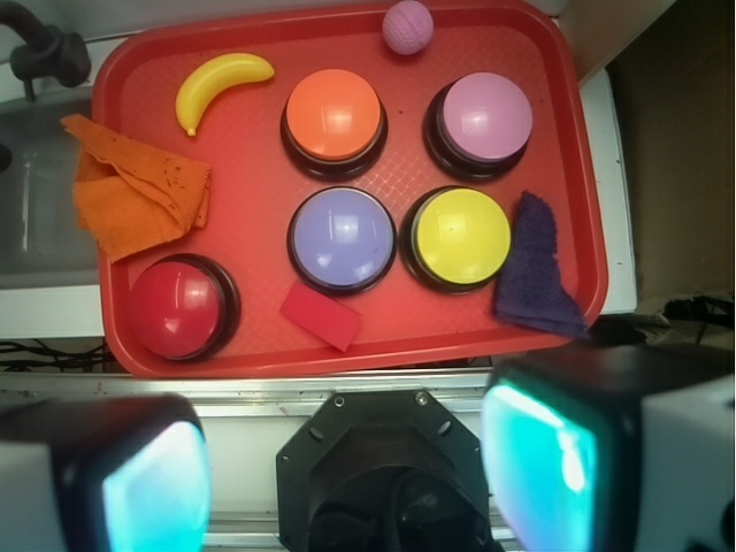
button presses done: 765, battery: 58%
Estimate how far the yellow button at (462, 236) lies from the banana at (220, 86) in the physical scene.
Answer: 22.5 centimetres
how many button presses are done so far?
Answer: 765 presses
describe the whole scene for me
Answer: A red tray holds five round dome buttons along with a toy banana, a small ball, a red block and two cloths. A sink basin with a dark faucet is to the left of the tray. Two gripper fingers with glowing cyan-blue surfaces show at the bottom, with a dark octagonal mount between them.
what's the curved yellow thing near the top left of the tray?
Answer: a toy banana
